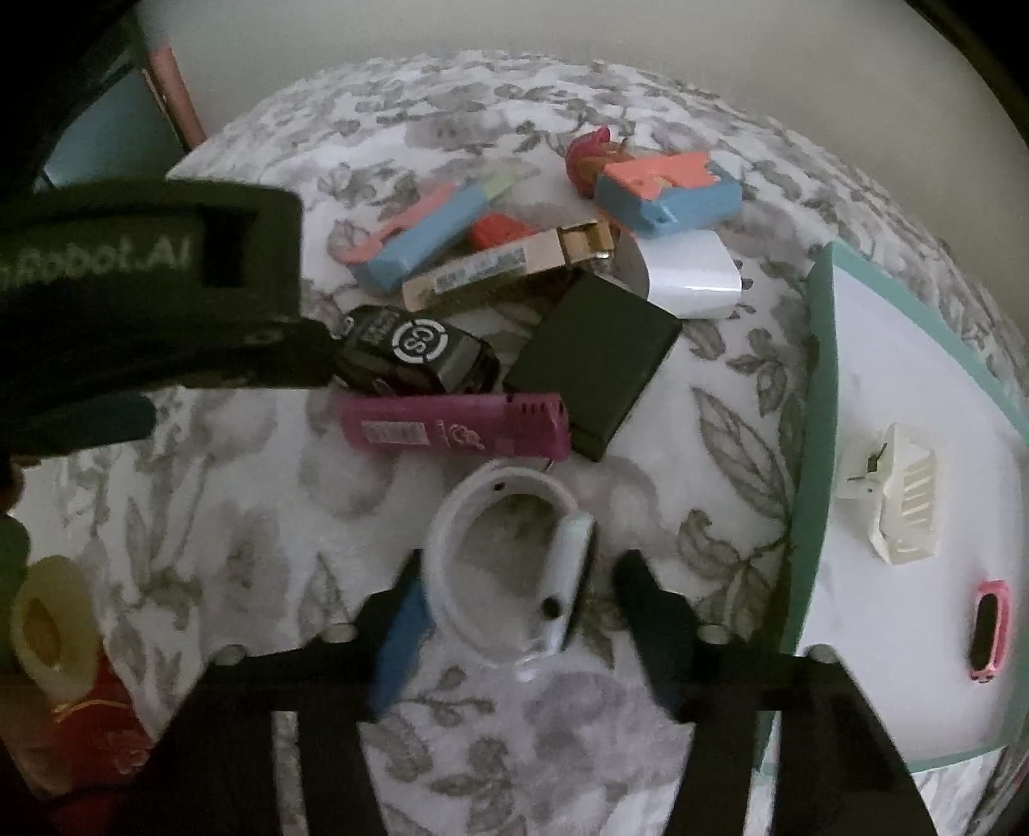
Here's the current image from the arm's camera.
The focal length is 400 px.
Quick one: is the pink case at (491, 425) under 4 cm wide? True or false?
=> True.
